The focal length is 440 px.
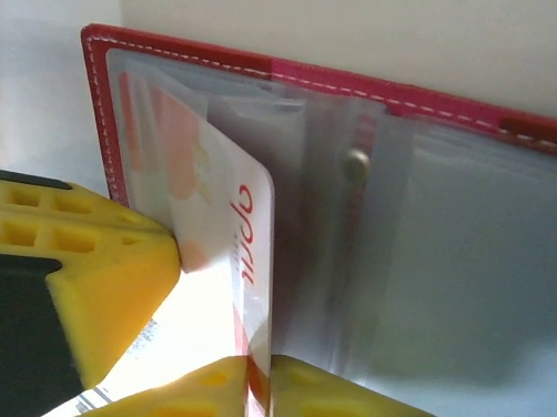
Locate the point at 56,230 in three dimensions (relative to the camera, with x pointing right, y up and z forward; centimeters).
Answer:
(-5.4, -0.5, 10.2)

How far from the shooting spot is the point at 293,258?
0.101 metres

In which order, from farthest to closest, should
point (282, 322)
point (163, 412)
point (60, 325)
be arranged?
point (282, 322) → point (60, 325) → point (163, 412)

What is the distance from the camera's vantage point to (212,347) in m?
0.139

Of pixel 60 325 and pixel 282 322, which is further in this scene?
pixel 282 322

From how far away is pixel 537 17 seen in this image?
0.197 ft

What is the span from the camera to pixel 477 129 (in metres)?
0.069

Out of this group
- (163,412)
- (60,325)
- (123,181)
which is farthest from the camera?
(123,181)

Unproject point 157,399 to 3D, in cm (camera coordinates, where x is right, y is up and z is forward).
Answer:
(-2.0, -3.1, 6.9)

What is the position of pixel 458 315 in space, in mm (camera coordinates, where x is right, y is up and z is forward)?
(34, -20, 84)

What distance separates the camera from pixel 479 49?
0.215 ft

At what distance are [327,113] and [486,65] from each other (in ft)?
0.089

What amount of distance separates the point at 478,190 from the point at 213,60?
0.059 m

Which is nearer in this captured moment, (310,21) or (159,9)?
(310,21)

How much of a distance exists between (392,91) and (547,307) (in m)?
0.044

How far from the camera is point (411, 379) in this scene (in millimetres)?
95

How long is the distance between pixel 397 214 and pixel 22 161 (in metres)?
0.171

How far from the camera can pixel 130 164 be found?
12.7 cm

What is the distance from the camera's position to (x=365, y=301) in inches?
3.74

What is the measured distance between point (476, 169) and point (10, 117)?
7.05 inches

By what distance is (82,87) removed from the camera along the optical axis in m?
0.133

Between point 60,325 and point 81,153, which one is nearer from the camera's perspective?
point 60,325
